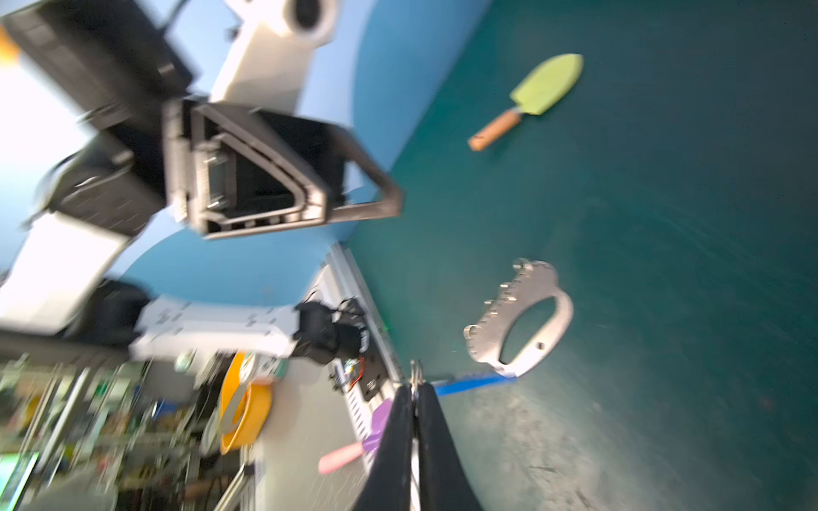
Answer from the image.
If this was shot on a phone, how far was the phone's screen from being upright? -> 40 deg
